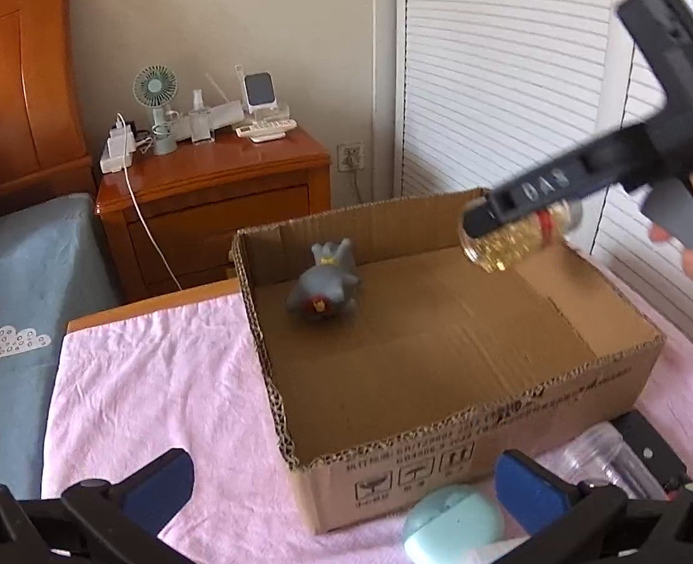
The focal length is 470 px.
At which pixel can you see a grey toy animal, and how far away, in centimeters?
[327, 284], 35.2 centimeters

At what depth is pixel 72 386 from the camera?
34.3cm

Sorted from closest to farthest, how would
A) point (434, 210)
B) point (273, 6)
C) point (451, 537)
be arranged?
point (451, 537)
point (434, 210)
point (273, 6)

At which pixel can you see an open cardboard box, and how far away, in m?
(476, 430), 0.226 m

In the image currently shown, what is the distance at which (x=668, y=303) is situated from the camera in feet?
1.867

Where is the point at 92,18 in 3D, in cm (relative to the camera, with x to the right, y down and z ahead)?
(-61.2, -67.2, 90.5)

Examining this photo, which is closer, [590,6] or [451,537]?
[451,537]

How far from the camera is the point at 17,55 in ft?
2.475

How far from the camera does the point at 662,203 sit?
0.195m

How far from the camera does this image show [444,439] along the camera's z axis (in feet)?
0.725

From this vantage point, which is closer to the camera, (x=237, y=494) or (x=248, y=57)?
(x=237, y=494)

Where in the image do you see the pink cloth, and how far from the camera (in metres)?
(148, 397), 0.334 metres

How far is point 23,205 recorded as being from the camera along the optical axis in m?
0.880

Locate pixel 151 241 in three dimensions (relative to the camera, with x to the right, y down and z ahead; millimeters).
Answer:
(-368, -84, 839)

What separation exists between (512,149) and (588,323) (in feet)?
2.153

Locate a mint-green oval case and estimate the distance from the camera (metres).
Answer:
(450, 524), 0.225 metres

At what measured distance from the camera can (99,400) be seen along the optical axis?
1.076 feet

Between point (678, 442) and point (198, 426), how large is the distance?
0.360 metres

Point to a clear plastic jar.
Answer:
(609, 460)

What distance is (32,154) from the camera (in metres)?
0.854

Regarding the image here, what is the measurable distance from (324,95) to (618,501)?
4.374ft

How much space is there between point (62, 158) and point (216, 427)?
0.882m
